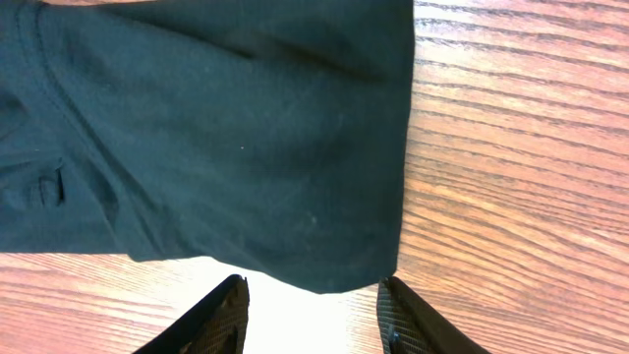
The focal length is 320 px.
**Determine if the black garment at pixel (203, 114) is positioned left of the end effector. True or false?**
True

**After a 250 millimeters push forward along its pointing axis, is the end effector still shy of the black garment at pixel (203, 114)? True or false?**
False

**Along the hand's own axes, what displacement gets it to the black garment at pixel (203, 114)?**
Left by 64 millimeters; up by 26 millimeters; forward by 113 millimeters

